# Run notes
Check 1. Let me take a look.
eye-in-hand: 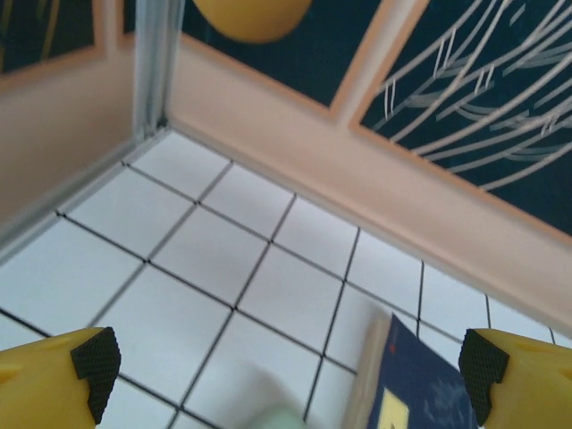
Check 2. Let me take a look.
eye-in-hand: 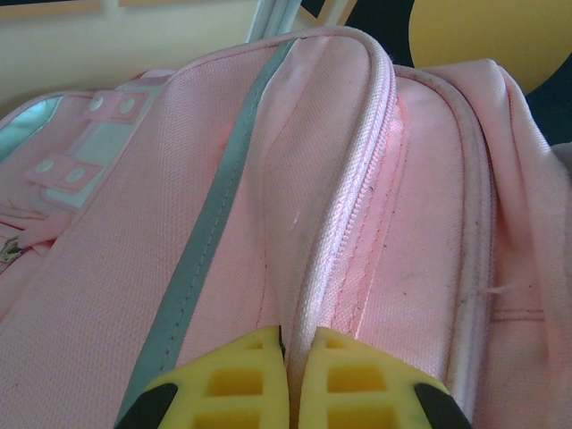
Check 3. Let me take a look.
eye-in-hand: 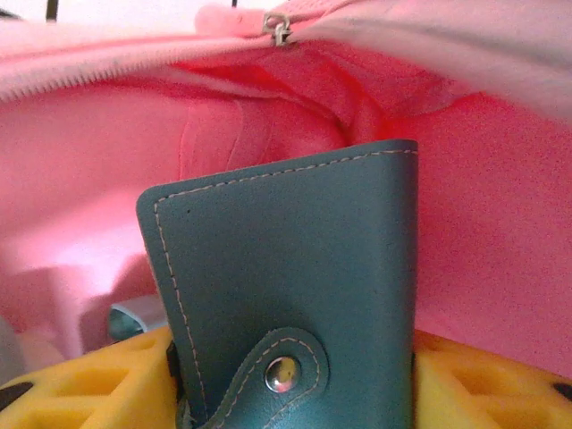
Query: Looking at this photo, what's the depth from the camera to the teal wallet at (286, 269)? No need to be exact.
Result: About 7 cm
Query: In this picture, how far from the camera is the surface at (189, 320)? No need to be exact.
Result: About 7 cm
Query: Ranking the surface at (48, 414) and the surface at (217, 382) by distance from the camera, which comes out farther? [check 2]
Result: The surface at (48, 414)
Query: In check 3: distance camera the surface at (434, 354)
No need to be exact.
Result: About 7 cm
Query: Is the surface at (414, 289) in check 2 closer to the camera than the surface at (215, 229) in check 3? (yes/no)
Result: No
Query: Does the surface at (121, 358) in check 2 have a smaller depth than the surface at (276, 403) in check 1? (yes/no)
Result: Yes
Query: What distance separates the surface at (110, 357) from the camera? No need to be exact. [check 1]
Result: About 9 cm
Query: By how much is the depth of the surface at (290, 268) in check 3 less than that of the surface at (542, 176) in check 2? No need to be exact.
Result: 7 cm
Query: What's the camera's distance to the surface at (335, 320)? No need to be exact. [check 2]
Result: About 10 cm
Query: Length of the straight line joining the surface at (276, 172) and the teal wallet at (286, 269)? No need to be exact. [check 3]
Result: About 2 cm
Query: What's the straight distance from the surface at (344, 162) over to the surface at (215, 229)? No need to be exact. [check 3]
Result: About 3 cm
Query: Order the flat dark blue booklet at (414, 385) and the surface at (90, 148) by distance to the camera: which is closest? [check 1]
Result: The flat dark blue booklet at (414, 385)
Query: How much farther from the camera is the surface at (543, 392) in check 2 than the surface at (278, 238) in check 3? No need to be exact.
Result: 4 cm
